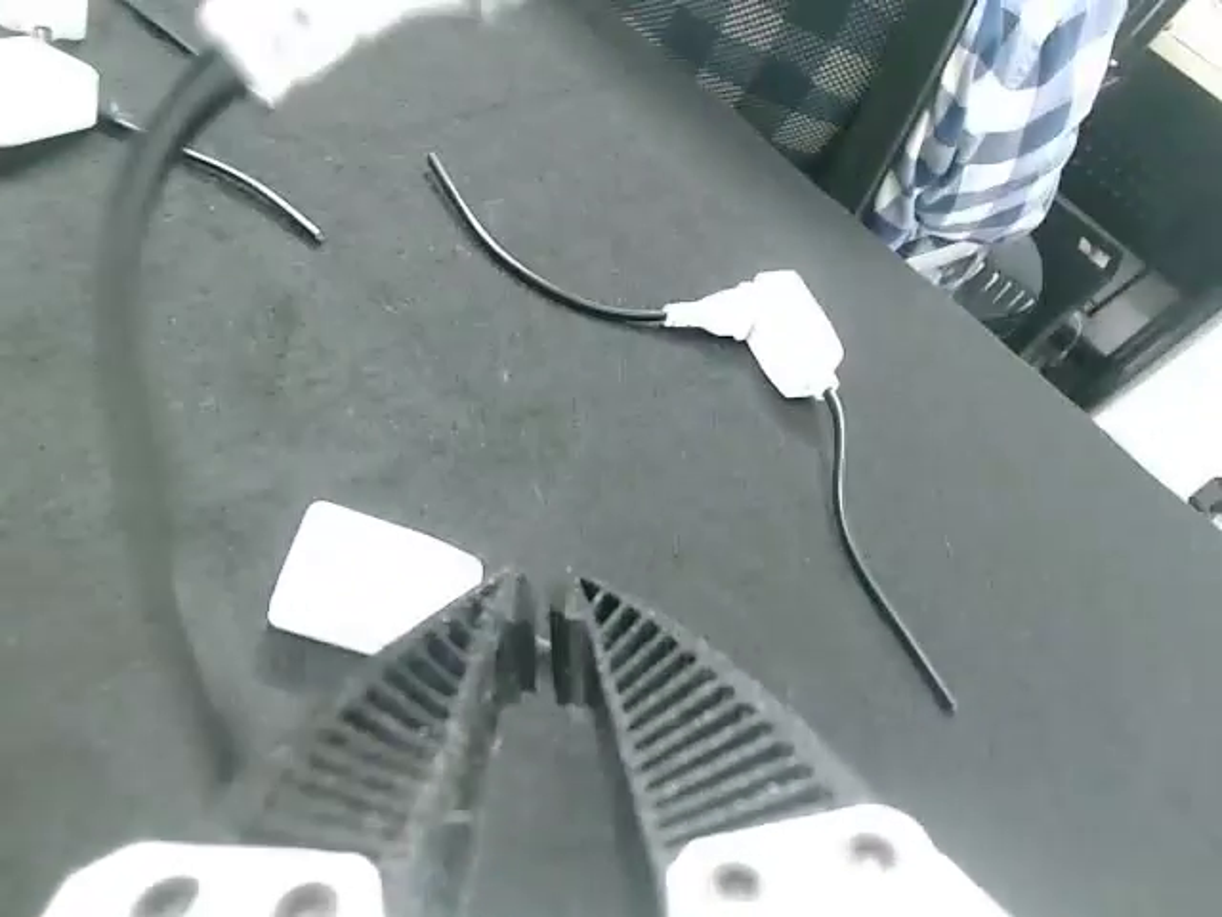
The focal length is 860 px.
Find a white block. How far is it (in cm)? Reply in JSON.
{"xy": [369, 572], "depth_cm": 23.8}
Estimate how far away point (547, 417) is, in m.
0.304
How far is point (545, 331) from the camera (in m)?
0.329
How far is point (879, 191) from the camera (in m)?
0.492
